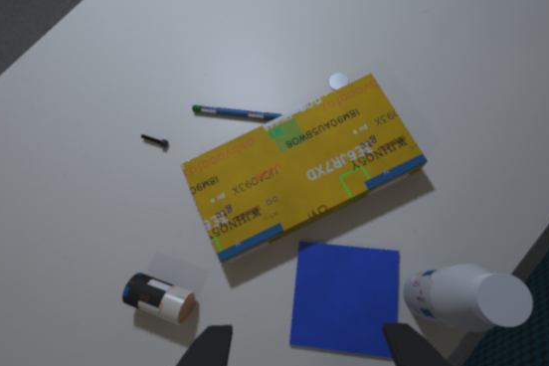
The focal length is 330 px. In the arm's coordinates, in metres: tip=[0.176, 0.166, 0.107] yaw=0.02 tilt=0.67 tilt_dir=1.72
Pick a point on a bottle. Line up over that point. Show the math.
Bottle: pixel (467, 297)
Spot straight below the gripper: (313, 302)
Error right in the image ≈ 0.096 m
Error up in the image ≈ 0.008 m
Image right, in the arm's axes = (cos(yaw), sin(yaw)) = (cos(0.02), sin(0.02)) = (1.000, 0.020)
Image up, in the arm's axes = (-sin(yaw), cos(yaw)) = (-0.020, 1.000)
Move = error right × image right + error up × image up = 0.096 × (1.000, 0.020) + 0.008 × (-0.020, 1.000) = (0.096, 0.010) m
New position = tip + move = (0.176, 0.166) + (0.096, 0.010) = (0.272, 0.176) m
Length of the move = √(0.096² + 0.010²) = 0.097 m
Lined up to begin with (within 0.02 m)? 0.097 ≥ 0.02, so no
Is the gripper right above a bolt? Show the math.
Bolt: pixel (155, 140)
Spot straight below the gripper: (313, 302)
Error right in the image ≈ -0.177 m
Error up in the image ≈ 0.183 m
Image right, in the arm's axes = (cos(yaw), sin(yaw)) = (cos(0.02), sin(0.02)) = (1.000, 0.020)
Image up, in the arm's axes = (-sin(yaw), cos(yaw)) = (-0.020, 1.000)
Move = error right × image right + error up × image up = -0.177 × (1.000, 0.020) + 0.183 × (-0.020, 1.000) = (-0.181, 0.179) m
New position = tip + move = (0.176, 0.166) + (-0.181, 0.179) = (-0.005, 0.345) m
Length of the move = √((-0.181)² + 0.179²) = 0.255 m
Lined up (within 0.02 m)? 0.255 ≥ 0.02, so no
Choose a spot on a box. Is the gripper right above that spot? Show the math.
Box: pixel (300, 168)
Spot straight below the gripper: (313, 302)
Error right in the image ≈ -0.008 m
Error up in the image ≈ 0.132 m
Image right, in the arm's axes = (cos(yaw), sin(yaw)) = (cos(0.02), sin(0.02)) = (1.000, 0.020)
Image up, in the arm's axes = (-sin(yaw), cos(yaw)) = (-0.020, 1.000)
Move = error right × image right + error up × image up = -0.008 × (1.000, 0.020) + 0.132 × (-0.020, 1.000) = (-0.011, 0.132) m
New position = tip + move = (0.176, 0.166) + (-0.011, 0.132) = (0.165, 0.298) m
Length of the move = √((-0.011)² + 0.132²) = 0.132 m
Lined up (within 0.02 m)? 0.132 ≥ 0.02, so no
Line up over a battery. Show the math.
Battery: pixel (158, 297)
Spot straight below the gripper: (313, 302)
Error right in the image ≈ -0.147 m
Error up in the image ≈ 0.007 m
Image right, in the arm's axes = (cos(yaw), sin(yaw)) = (cos(0.02), sin(0.02)) = (1.000, 0.020)
Image up, in the arm's axes = (-sin(yaw), cos(yaw)) = (-0.020, 1.000)
Move = error right × image right + error up × image up = -0.147 × (1.000, 0.020) + 0.007 × (-0.020, 1.000) = (-0.147, 0.004) m
New position = tip + move = (0.176, 0.166) + (-0.147, 0.004) = (0.029, 0.170) m
Length of the move = √((-0.147)² + 0.004²) = 0.147 m
Lined up to begin with (within 0.02 m)? 0.147 ≥ 0.02, so no
